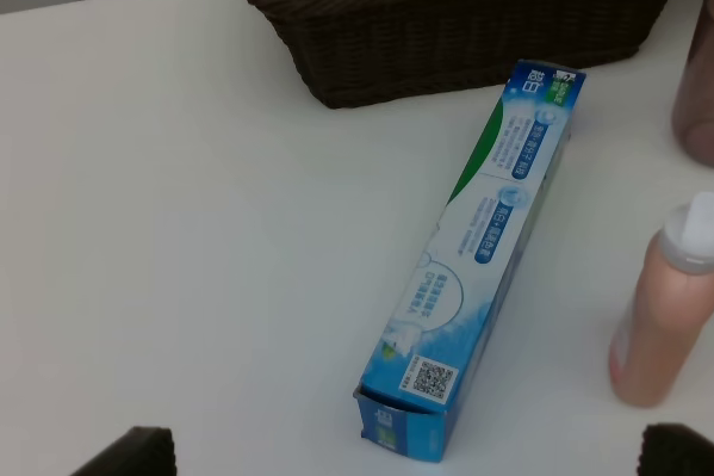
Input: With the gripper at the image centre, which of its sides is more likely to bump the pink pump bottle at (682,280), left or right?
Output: right
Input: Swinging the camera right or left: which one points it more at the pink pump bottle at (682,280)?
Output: right
